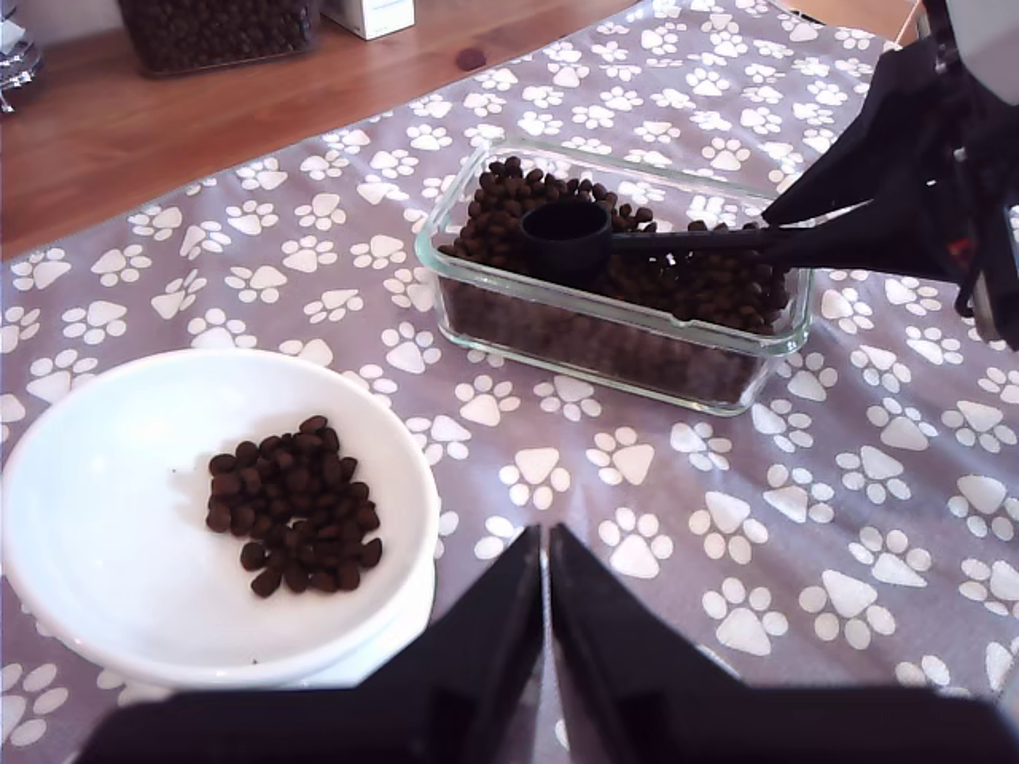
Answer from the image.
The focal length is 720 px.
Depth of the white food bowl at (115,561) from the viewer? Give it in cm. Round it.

about 23 centimetres

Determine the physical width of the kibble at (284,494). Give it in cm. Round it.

about 5 centimetres

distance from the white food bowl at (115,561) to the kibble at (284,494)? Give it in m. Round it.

about 0.06 metres

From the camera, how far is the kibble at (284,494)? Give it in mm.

about 271 millimetres

